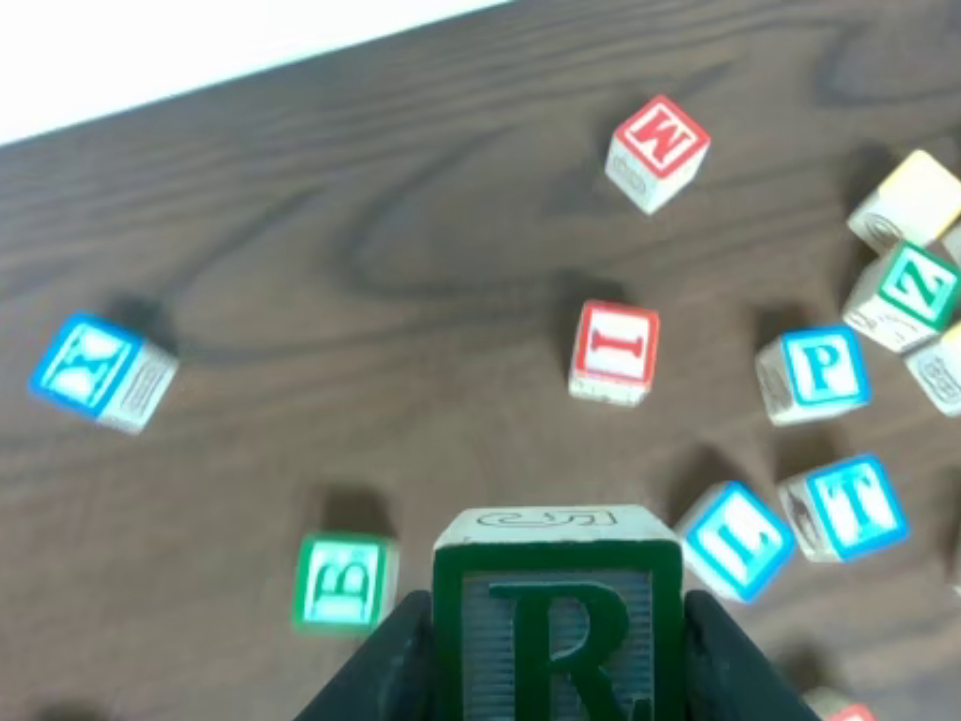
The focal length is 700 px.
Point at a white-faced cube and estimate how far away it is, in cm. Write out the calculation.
Position in the image: (809, 365)
Opposite edges: (759, 386), (864, 363)
Size in the image = √((864 - 759)² + (386 - 363)²) = 107 px
Real size ≈ 4.0 cm
Distance = focal length · real size / size in the image = 700 · 4.0 / 107 = 26.2 cm
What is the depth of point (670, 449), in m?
0.287
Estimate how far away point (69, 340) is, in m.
0.252
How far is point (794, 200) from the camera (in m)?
0.317
